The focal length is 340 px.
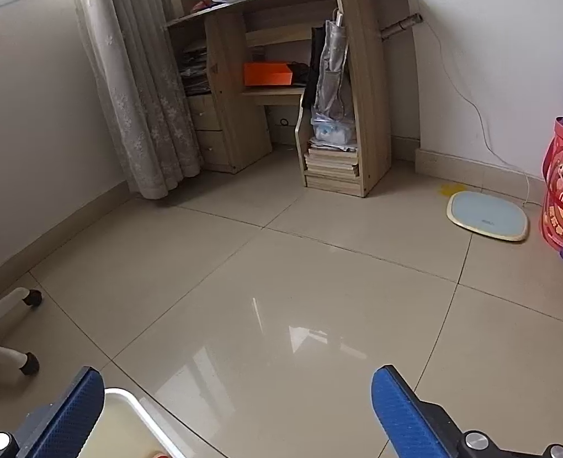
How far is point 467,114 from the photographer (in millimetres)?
1007

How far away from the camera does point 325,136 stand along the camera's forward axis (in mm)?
1130

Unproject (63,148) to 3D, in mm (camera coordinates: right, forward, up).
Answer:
(-870, 1161, 361)

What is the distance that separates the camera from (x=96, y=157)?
4.244ft

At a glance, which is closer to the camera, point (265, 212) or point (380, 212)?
point (380, 212)

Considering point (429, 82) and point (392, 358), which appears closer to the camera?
point (392, 358)

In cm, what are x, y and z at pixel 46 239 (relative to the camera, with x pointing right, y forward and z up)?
(-94.7, 114.6, -1.3)

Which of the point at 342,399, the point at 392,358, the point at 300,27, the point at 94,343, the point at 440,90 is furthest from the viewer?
the point at 300,27

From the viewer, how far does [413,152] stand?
128.4 cm

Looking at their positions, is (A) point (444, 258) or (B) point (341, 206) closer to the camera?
(A) point (444, 258)

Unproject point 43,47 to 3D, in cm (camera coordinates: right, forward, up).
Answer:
(-89.9, 97.2, 77.6)

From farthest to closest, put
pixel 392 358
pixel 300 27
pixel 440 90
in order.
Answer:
pixel 300 27, pixel 440 90, pixel 392 358

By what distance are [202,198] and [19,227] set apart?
2.512 ft

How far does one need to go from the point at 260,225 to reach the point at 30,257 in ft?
3.077

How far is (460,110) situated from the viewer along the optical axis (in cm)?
101.6

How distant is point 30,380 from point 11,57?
45.95 inches

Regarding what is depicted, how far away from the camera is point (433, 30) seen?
917mm

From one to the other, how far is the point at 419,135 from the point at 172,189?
1.049 metres

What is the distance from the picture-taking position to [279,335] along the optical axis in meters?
0.696

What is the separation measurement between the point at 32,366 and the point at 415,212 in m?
1.183

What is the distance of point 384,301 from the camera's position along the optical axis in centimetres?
73.4

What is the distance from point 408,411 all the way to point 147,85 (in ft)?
4.252

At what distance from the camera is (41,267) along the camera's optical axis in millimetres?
1094
